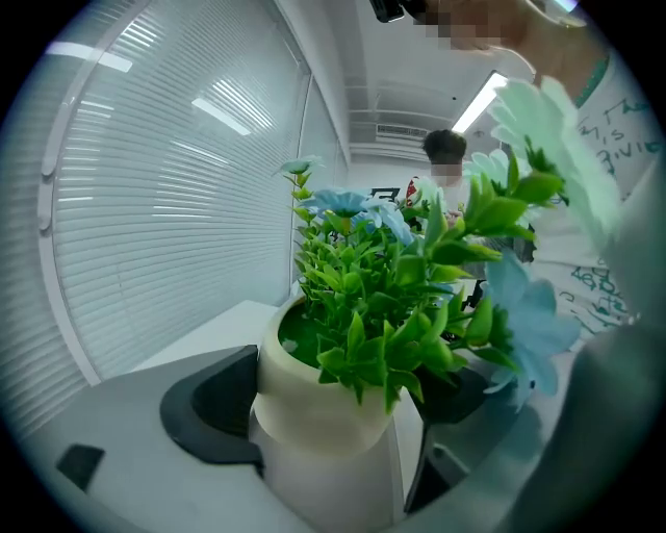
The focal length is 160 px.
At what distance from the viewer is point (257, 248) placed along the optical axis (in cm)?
75.1

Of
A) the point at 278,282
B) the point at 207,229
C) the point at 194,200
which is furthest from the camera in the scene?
the point at 278,282

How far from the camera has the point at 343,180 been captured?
8.437ft

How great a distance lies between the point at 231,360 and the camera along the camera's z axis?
0.07 metres

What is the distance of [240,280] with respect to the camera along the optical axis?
0.67 metres

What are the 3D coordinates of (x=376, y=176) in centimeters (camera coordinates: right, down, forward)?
(87.0, -187.3, 290.3)

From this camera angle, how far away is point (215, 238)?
1.654 feet

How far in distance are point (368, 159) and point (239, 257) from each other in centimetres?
336.3

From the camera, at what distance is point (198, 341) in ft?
1.05

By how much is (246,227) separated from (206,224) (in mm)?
206

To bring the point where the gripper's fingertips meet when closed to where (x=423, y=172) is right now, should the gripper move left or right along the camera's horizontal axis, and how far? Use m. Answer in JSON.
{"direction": "right", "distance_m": 1.859}

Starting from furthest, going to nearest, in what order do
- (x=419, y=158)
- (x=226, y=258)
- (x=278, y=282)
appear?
(x=419, y=158), (x=278, y=282), (x=226, y=258)

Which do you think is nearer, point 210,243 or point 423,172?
point 210,243

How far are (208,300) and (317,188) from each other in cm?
131.6

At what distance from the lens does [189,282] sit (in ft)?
1.37

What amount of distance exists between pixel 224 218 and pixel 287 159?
59.0 cm

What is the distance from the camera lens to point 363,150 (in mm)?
2592

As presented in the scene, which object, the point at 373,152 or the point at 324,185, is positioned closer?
the point at 324,185

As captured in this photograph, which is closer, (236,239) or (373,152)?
(236,239)

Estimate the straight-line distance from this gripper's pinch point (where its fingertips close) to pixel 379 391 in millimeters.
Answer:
44

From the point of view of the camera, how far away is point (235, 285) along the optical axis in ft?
2.09

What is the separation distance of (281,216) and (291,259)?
1.124 feet

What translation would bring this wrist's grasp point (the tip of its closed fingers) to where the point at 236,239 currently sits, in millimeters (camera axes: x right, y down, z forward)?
(-425, -173, 500)

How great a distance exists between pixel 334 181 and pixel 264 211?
1550 millimetres

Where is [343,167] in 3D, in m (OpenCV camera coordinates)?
(0.177, -1.739, 2.442)

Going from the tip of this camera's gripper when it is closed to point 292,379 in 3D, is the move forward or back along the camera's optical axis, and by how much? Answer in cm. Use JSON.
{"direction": "back", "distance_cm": 3.5}

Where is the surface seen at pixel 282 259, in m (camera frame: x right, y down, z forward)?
(-0.339, -0.052, 1.012)
